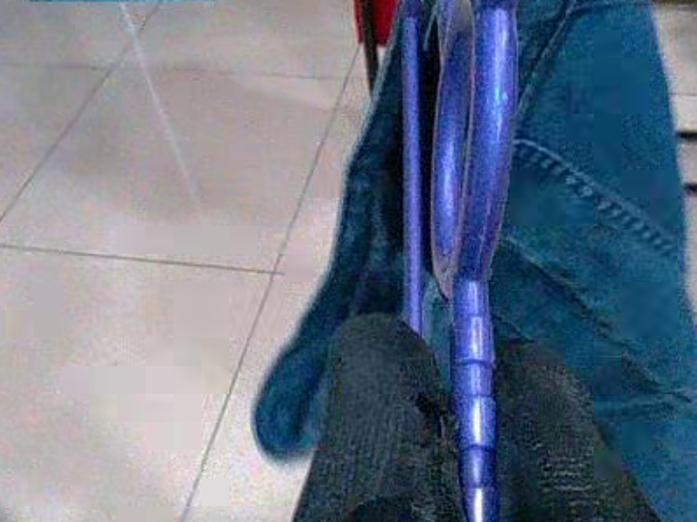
[request] please estimate depth for pixel (415, 417)
(in centimetres) Number only.
[reply] 6.9
[request] Depth-wise, how much farther is pixel (228, 510) than pixel (589, 452)? (in centimetres) Number only.
[reply] 83.1
[request] camera to pixel (477, 162) distance pls
(in centimetres) Number only.
[reply] 8.0
[request] Does pixel (584, 461) sit beyond the 12 cm mark from the camera?
[reply] No.
